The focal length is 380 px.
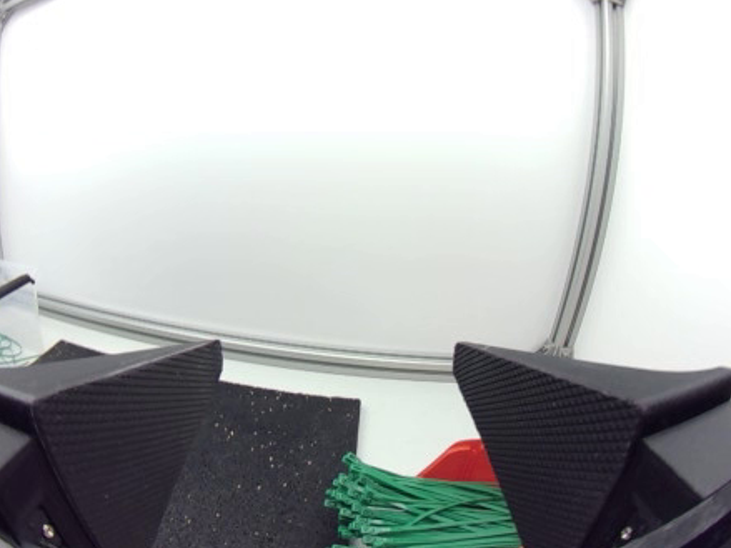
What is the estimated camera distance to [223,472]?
40.1cm

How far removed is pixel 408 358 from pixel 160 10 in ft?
2.56

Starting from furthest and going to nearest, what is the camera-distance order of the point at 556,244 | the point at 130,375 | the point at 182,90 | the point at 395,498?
the point at 556,244
the point at 182,90
the point at 395,498
the point at 130,375

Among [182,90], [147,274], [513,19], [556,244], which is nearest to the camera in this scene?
[513,19]

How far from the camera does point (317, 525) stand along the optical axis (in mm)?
351

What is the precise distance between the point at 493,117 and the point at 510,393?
0.58m

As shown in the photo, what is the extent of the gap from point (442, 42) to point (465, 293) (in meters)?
0.43

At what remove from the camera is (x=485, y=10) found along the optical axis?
483 millimetres

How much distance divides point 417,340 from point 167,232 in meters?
0.50

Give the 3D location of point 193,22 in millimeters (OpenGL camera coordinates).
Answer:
(-289, 428, -493)

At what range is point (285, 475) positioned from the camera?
1.359ft

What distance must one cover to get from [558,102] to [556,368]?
629 mm

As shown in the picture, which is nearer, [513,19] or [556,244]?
[513,19]

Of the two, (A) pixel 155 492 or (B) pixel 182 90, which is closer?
(A) pixel 155 492

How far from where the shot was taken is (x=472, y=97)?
53.9 centimetres

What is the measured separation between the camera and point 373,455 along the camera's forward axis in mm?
478

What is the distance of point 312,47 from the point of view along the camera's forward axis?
0.52 meters

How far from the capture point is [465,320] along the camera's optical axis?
671 millimetres

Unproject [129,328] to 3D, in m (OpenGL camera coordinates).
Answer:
(-0.473, -0.118, -0.652)

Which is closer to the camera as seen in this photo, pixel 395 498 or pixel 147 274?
pixel 395 498

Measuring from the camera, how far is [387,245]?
630 mm

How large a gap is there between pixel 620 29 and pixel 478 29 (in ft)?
0.85

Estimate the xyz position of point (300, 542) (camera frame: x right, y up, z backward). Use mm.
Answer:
(-64, -288, -326)
